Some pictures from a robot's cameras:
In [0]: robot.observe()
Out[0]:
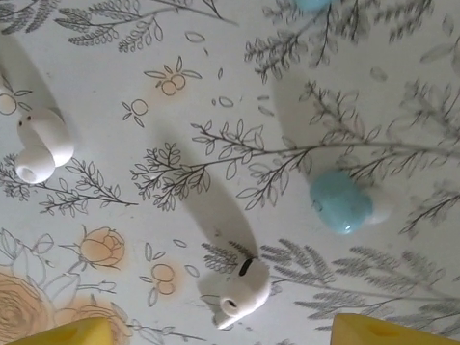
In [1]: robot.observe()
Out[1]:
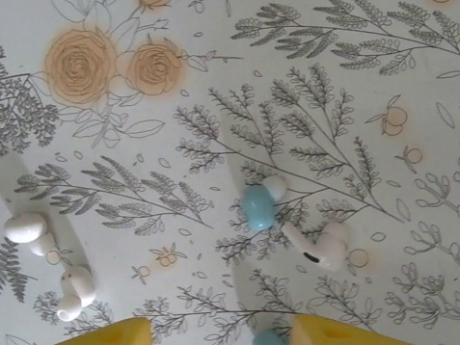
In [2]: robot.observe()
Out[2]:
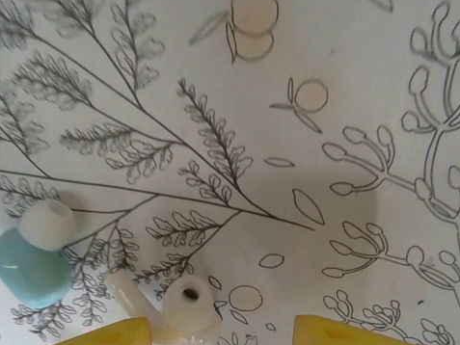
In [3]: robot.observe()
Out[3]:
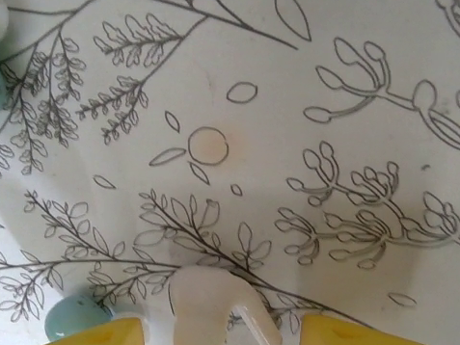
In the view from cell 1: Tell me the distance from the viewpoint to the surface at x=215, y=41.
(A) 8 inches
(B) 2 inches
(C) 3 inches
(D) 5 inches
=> A
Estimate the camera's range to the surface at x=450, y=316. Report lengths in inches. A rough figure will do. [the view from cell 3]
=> 4 inches.
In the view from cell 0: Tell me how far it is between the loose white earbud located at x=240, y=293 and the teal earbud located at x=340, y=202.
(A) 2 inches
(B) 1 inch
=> A
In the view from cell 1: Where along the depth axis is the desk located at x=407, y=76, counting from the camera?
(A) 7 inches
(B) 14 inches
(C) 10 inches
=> A
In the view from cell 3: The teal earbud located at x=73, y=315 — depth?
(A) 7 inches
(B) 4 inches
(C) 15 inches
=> B
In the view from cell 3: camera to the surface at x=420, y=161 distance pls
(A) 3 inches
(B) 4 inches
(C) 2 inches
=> A
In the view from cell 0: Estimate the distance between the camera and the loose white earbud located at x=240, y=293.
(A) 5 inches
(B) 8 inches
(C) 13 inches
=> A
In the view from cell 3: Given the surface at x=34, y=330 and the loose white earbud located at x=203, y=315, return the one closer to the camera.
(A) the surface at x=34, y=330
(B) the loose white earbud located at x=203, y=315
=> B
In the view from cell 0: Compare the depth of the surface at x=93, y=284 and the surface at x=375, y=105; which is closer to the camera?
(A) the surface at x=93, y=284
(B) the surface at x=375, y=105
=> B
